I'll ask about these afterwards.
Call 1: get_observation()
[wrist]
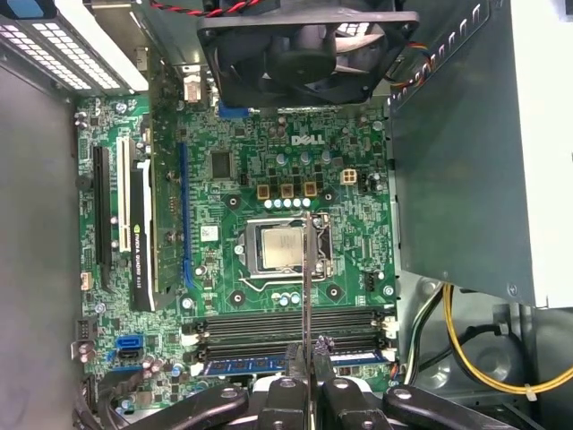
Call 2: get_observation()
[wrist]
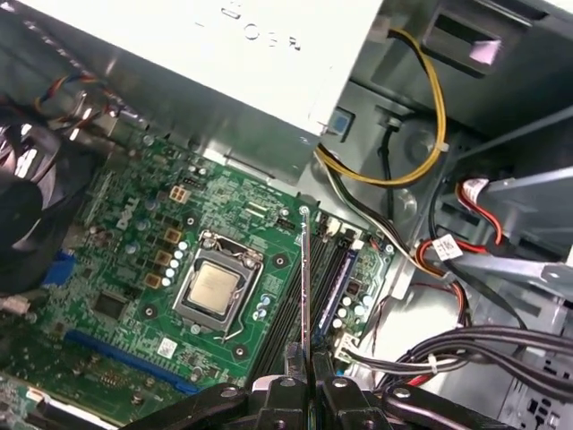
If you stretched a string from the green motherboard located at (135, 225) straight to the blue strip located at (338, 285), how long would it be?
around 159 millimeters
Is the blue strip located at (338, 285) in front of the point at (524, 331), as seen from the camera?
nope
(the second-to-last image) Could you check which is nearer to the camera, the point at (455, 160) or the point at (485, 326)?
the point at (455, 160)
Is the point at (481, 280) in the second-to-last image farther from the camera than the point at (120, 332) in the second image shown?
nope
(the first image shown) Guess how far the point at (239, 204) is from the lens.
around 280 millimeters
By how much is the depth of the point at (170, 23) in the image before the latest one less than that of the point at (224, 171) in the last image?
84 millimeters
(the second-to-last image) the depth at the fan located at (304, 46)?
around 169 millimeters
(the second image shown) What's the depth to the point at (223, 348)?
around 270 millimeters
